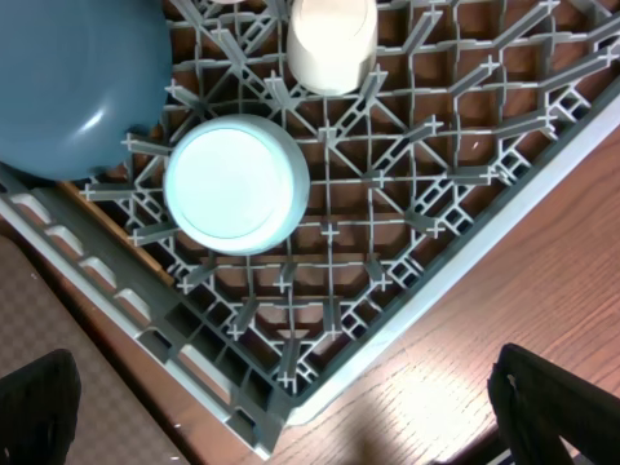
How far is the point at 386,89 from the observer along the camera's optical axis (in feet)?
1.235

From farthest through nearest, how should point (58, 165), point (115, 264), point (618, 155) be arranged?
point (618, 155) → point (115, 264) → point (58, 165)

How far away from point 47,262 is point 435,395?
16.46 inches

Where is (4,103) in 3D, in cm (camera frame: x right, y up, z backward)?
(-23.3, 9.8, -30.0)

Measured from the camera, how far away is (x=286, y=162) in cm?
30.6

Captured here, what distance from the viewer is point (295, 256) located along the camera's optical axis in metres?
0.401

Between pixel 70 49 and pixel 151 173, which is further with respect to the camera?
pixel 151 173

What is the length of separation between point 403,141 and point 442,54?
8.2 centimetres

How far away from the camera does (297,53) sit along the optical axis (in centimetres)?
30.4

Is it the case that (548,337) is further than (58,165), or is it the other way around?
(548,337)

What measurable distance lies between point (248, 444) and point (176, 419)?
14.9cm

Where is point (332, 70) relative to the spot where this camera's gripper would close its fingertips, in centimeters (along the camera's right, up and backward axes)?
(2.4, 15.6, -22.0)

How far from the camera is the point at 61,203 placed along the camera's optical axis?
0.368 m

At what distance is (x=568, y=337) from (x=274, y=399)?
0.282m

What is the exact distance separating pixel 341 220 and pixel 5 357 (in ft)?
1.277

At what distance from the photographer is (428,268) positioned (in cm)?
39.2

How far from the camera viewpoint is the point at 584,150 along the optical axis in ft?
1.201

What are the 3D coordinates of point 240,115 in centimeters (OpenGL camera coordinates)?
(-5.3, 8.9, -31.5)

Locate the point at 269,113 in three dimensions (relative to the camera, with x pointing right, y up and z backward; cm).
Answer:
(-3.7, 10.8, -37.7)

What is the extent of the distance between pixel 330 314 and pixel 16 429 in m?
0.332

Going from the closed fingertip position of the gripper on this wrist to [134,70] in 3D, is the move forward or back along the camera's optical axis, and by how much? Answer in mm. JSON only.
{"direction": "forward", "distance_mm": 211}

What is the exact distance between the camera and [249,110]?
1.235 feet

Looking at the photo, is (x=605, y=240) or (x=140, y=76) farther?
(x=605, y=240)

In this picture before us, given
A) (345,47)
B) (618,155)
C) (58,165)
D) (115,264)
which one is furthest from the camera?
(618,155)

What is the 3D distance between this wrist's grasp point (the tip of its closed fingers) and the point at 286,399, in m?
0.332

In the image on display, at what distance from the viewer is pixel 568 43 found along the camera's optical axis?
0.371m

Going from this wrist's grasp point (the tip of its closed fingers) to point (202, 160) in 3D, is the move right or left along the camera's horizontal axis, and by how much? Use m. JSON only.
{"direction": "left", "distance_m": 0.072}
